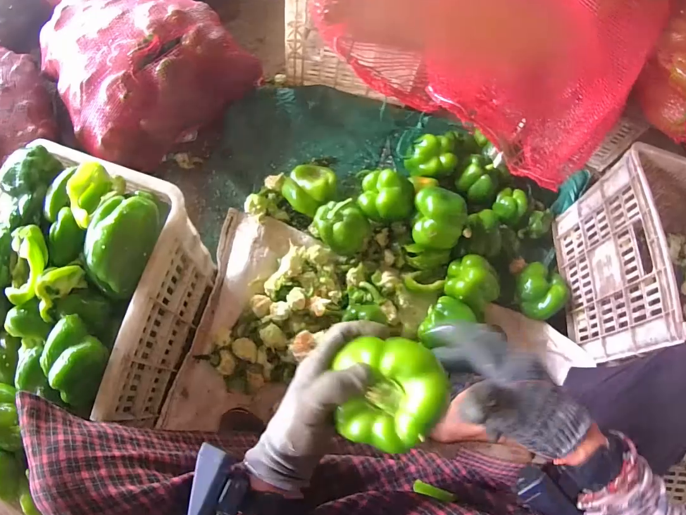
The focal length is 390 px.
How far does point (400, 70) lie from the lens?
0.498 m

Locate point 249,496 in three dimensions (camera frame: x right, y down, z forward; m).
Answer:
(-0.081, 0.195, 0.270)

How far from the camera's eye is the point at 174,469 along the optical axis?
12.46 inches

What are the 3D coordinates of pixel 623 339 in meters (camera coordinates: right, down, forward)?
(0.459, 0.140, 0.512)

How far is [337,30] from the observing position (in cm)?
44.1

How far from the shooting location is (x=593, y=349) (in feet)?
1.943

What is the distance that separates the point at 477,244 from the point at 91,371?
658 mm

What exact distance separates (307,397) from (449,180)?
0.594 m

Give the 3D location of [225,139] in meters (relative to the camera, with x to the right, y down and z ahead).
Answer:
(-0.272, -0.265, 0.832)

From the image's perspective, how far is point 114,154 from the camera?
65.0 cm

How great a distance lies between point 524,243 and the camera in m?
0.736

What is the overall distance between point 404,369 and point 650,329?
458 mm

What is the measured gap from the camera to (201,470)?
265mm

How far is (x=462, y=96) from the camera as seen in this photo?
0.474 m

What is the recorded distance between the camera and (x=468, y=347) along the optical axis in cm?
28.5
